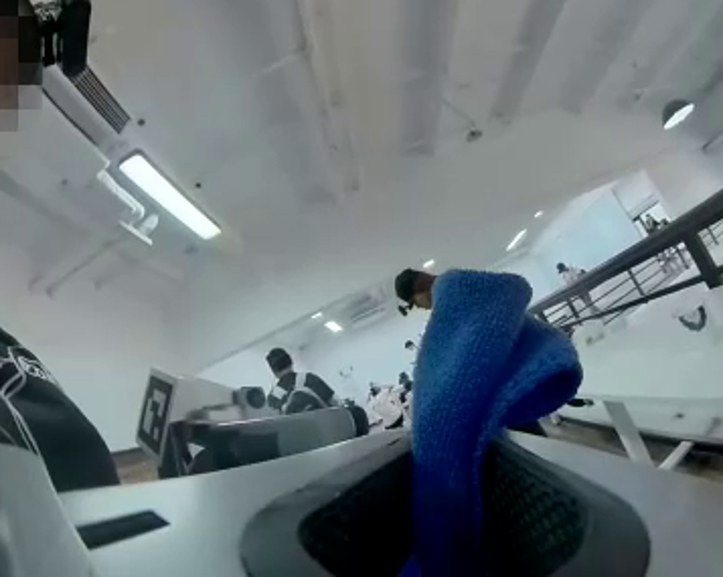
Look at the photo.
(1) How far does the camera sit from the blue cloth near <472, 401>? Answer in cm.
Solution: 8.7 cm
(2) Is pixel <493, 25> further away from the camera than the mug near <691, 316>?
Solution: yep
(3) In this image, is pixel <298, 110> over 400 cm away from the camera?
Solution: nope
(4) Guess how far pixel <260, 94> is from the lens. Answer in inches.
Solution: 98.8 in
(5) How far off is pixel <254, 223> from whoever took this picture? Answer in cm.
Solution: 400.6 cm
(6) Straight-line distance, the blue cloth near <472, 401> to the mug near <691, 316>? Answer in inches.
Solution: 29.8 in
